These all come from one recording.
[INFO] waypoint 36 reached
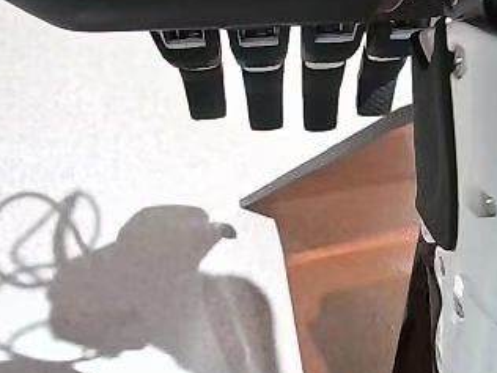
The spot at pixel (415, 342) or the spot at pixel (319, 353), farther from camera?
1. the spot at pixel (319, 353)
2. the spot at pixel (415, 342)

1

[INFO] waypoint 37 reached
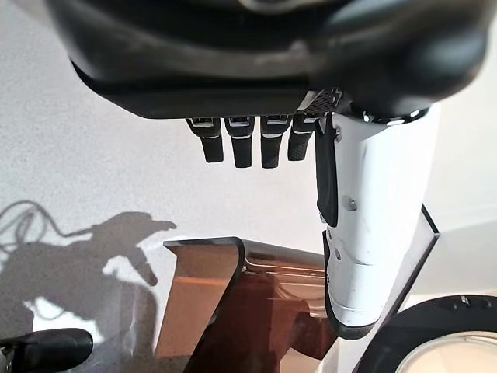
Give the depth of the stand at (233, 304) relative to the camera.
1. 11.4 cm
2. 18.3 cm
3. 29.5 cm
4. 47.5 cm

3

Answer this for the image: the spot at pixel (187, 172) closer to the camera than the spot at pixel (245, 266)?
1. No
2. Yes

1

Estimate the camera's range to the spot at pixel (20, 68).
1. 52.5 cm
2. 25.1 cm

1

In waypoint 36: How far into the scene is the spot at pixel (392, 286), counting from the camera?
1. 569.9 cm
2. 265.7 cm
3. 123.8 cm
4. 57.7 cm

4

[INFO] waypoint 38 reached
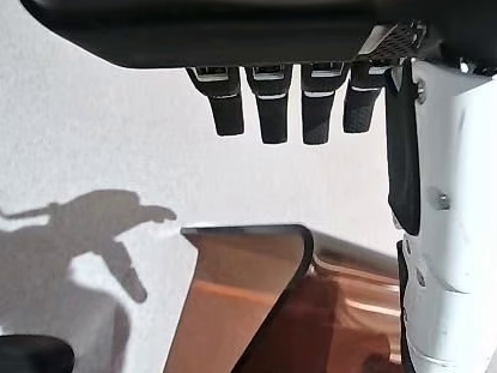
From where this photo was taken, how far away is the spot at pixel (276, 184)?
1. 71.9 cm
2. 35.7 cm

1

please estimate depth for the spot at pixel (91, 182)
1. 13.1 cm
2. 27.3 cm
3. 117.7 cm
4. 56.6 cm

4

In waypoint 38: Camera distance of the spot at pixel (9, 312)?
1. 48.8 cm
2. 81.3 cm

1

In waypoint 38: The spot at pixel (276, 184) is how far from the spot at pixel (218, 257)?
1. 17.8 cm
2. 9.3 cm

1

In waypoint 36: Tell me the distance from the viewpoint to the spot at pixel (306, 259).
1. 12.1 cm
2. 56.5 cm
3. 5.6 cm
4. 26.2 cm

2

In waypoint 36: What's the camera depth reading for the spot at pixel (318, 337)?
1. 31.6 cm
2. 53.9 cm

2

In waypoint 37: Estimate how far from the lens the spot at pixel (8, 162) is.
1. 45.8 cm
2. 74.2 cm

1

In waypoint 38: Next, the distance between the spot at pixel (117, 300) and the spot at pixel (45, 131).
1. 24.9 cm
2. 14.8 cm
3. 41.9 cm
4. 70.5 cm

1

